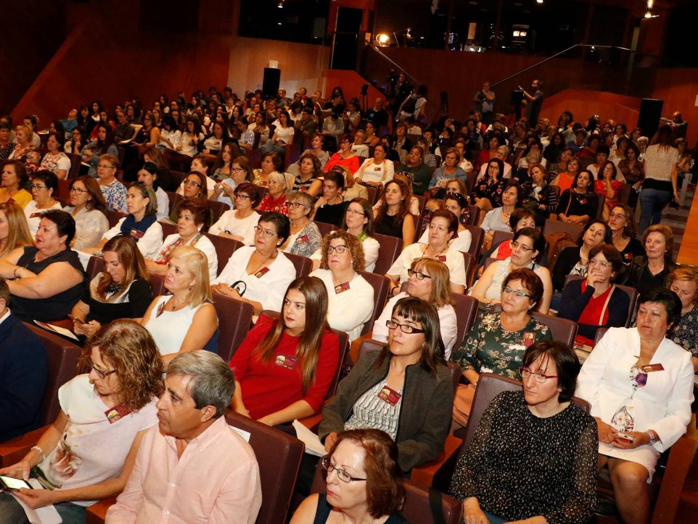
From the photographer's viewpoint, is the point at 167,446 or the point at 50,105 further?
the point at 50,105

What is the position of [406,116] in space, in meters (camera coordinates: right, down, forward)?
(1.12, -2.84, 12.96)

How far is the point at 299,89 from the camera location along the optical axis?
1633cm

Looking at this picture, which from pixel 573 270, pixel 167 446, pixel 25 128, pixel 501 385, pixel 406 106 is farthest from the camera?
pixel 406 106

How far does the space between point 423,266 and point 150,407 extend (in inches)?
63.6

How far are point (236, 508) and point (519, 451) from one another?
1046 millimetres

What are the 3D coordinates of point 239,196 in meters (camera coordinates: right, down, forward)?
(-0.87, -0.52, 5.27)

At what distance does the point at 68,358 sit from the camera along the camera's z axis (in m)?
2.57

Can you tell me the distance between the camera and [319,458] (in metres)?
2.53

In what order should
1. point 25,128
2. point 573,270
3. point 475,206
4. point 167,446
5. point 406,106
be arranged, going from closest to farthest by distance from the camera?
point 167,446 → point 573,270 → point 475,206 → point 25,128 → point 406,106

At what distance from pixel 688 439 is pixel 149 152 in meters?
5.34

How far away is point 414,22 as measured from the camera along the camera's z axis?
54.8 feet

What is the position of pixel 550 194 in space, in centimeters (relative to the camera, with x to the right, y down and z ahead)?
(214, -71, 707)

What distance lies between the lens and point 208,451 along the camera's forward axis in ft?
6.53

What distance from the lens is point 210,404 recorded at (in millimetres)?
2019

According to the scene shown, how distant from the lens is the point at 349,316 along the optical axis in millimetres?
3645

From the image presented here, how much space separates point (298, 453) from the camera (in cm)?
209

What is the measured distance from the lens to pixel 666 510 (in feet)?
9.53

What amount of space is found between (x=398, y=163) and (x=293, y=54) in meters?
10.1

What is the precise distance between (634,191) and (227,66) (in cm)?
1094

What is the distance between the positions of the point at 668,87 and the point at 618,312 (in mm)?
12094

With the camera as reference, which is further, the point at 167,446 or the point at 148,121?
the point at 148,121

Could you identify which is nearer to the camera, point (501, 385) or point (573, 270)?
point (501, 385)
